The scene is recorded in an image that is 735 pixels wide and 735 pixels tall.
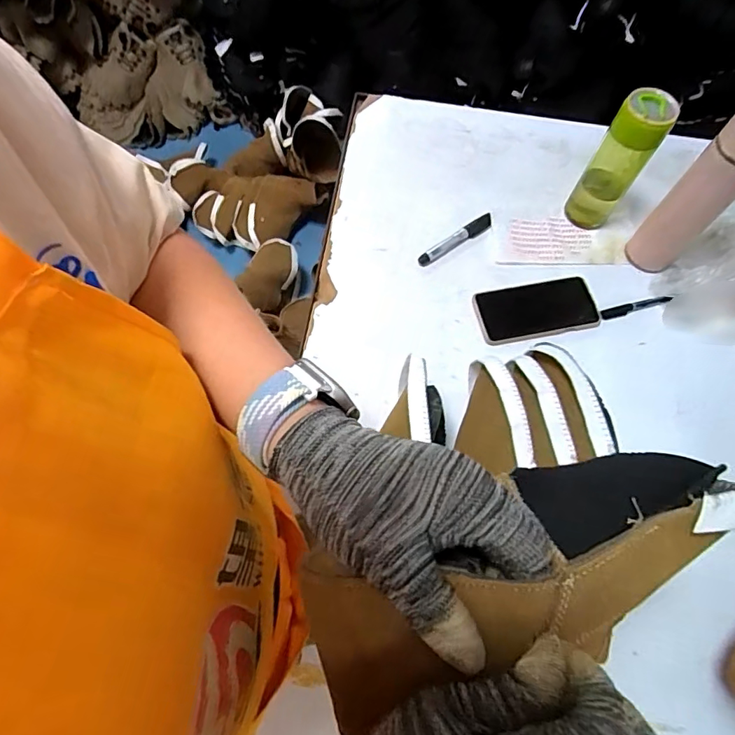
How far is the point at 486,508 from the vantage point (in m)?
0.223

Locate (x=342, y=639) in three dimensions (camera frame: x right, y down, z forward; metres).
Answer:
(-0.013, 0.140, 0.258)

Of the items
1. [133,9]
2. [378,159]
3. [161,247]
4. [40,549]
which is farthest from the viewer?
[133,9]

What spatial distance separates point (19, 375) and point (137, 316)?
0.069m

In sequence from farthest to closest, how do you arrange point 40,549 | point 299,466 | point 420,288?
point 420,288, point 299,466, point 40,549

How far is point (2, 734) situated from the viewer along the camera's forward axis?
0.494 feet

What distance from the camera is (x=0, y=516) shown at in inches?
6.25

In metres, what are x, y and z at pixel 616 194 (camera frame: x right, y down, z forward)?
(0.351, -0.243, 0.705)

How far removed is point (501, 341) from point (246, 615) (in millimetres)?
480

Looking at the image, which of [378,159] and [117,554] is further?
[378,159]

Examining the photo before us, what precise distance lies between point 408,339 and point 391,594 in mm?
479

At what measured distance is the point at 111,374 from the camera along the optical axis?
0.693 feet

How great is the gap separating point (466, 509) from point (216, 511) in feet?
0.434

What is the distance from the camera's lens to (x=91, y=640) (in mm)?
182

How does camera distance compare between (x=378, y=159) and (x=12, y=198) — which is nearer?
(x=12, y=198)

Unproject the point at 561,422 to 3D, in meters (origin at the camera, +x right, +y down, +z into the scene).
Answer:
(0.185, 0.052, 0.478)

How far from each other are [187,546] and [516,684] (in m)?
0.158

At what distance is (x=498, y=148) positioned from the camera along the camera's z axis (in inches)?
32.65

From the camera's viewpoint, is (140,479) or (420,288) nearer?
(140,479)

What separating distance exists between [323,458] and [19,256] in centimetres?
14.6

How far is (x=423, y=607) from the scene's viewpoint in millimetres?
217

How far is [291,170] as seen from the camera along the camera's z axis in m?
1.597

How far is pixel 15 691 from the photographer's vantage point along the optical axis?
0.156 m
